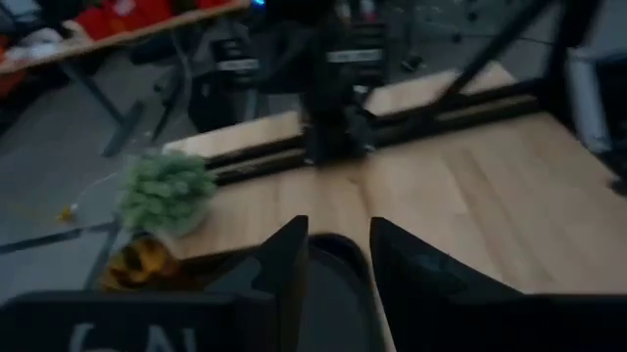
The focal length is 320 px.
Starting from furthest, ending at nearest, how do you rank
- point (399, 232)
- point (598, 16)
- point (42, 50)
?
point (42, 50) > point (598, 16) > point (399, 232)

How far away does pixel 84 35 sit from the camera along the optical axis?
195.8 centimetres

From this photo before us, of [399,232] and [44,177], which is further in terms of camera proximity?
[44,177]

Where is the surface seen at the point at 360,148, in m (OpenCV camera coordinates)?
(0.075, -0.054, 0.547)

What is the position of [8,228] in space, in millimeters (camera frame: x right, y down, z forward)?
(-2151, 344, 2195)

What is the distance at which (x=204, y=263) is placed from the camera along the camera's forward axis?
459 millimetres

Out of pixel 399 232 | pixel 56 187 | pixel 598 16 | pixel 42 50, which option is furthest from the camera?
pixel 56 187

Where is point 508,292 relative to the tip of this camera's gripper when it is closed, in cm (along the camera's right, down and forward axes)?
(2.7, 0.3, -4.9)

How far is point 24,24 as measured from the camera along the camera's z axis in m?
2.099

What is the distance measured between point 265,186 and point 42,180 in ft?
9.399

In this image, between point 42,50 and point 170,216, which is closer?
point 170,216

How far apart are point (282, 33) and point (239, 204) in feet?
1.109

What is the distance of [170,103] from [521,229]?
3008mm

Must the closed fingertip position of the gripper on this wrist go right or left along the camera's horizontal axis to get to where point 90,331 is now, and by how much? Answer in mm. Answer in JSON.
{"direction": "left", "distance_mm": 36}

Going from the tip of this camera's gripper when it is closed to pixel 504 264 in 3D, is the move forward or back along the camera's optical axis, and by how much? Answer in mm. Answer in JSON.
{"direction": "forward", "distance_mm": 269}

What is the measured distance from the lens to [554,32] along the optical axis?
45.7 centimetres

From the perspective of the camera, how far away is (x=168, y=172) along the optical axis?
46.0cm

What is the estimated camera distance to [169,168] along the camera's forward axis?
46.2cm

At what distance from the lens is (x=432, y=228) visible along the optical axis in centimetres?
43.4

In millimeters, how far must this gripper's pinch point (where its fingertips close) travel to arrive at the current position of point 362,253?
323

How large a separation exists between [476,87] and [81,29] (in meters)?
2.461

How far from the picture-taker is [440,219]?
441 millimetres

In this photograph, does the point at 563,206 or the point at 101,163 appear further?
the point at 101,163

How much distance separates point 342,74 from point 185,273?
0.349 m

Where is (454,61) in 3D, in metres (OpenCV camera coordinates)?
(0.970, -0.833, 2.217)

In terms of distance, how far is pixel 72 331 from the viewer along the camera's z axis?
0.116ft

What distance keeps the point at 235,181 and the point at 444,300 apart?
565 millimetres
